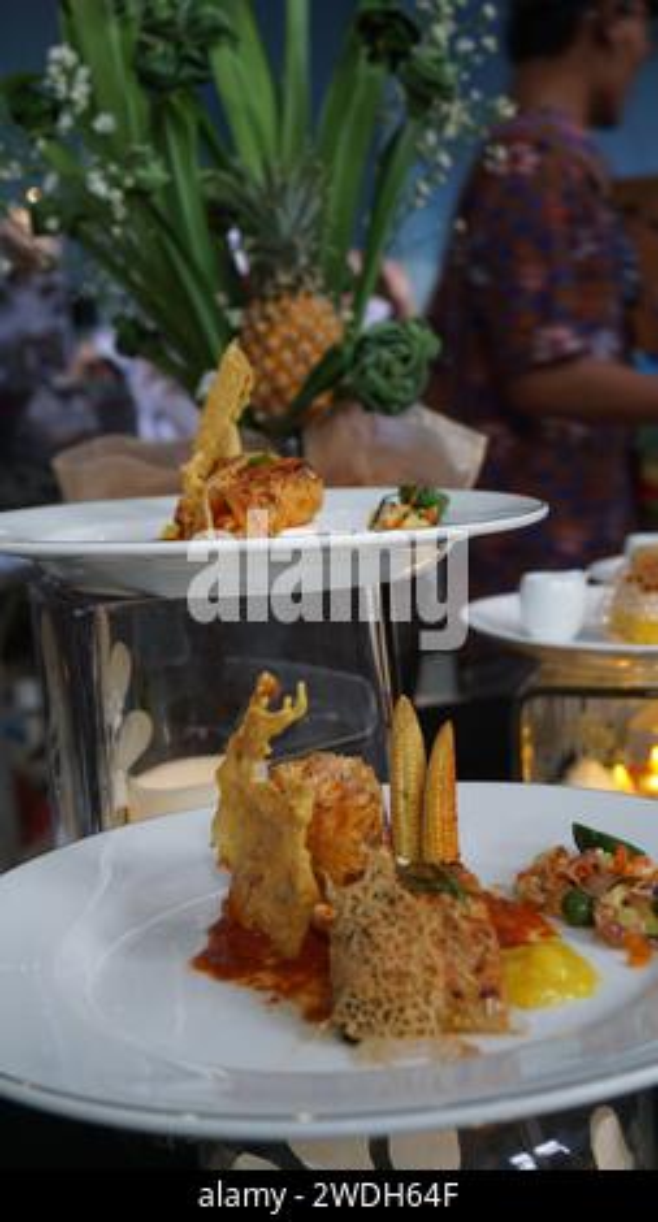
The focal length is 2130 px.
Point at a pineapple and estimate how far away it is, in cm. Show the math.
Pixel: (284, 287)
Opposite edges: (284, 414), (287, 170)
Apparent size = sqrt((287 - 284)^2 + (414 - 170)^2) = 244 px
True size ≈ 24.1 cm
Depth = focal length * true size / apparent size = 2130 * 24.1 / 244 = 210.4 cm
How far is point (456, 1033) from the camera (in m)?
1.27
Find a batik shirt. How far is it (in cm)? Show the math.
Pixel: (537, 321)
Opposite edges: (526, 118), (547, 565)
Apparent size = sqrt((547 - 526)^2 + (565 - 118)^2) = 447 px
True size ≈ 59.3 cm
Depth = focal length * true size / apparent size = 2130 * 59.3 / 447 = 282.6 cm
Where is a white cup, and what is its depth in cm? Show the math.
Pixel: (555, 604)
Opposite edges: (537, 635), (570, 570)
Apparent size = sqrt((570 - 537)^2 + (635 - 570)^2) = 73 px
True size ≈ 6.5 cm
Depth = focal length * true size / apparent size = 2130 * 6.5 / 73 = 189.7 cm
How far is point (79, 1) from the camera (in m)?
2.06
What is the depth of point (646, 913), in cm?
136.6
